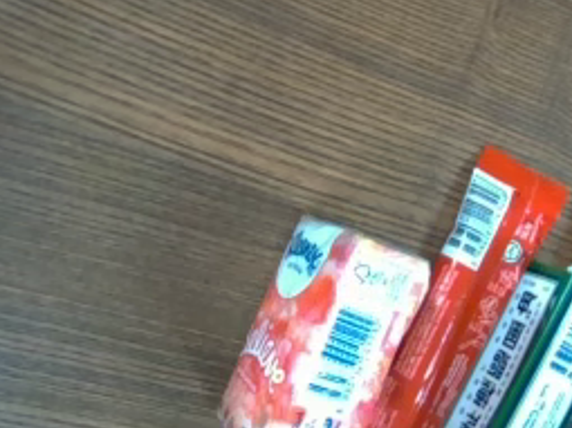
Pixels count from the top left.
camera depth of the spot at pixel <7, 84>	21.8 centimetres
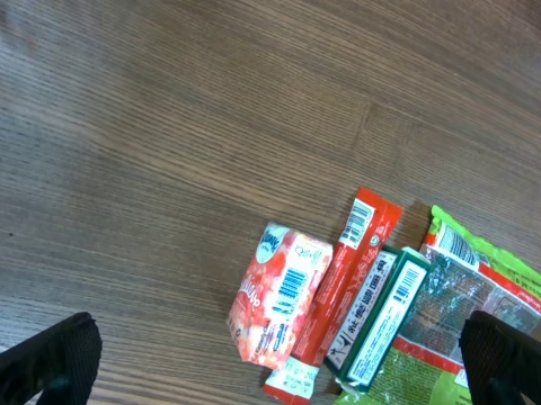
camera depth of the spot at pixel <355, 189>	25.5 centimetres
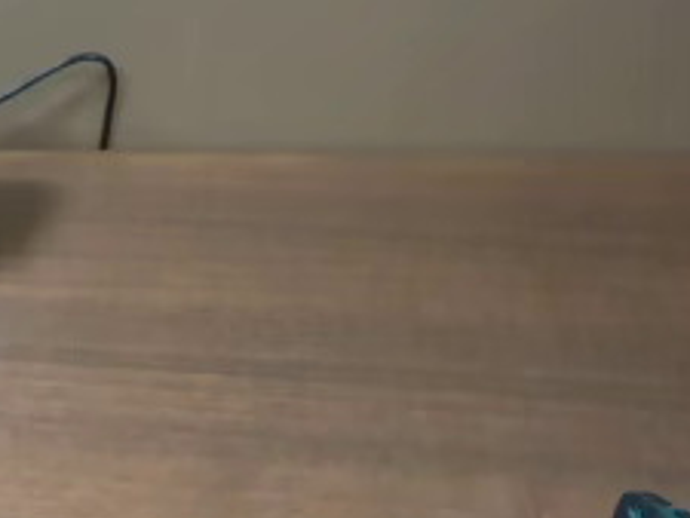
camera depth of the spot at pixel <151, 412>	40.4 centimetres
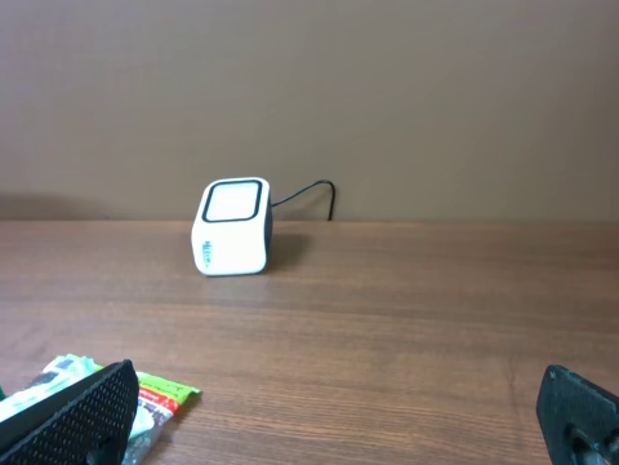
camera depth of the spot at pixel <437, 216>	60.6 centimetres
